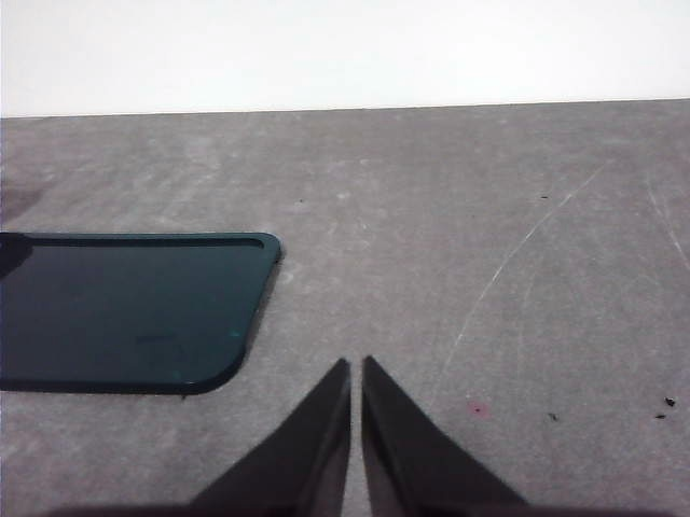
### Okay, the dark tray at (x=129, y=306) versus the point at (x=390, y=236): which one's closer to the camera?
The dark tray at (x=129, y=306) sits closer.

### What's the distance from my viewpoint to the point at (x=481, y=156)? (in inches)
Close to 20.6 in.

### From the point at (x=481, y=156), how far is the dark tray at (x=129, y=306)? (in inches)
Around 14.8 in.

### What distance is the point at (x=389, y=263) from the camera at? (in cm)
About 36.5 cm.

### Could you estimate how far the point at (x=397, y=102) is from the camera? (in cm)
About 67.1 cm.

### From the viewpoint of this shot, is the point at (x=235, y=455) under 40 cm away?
yes

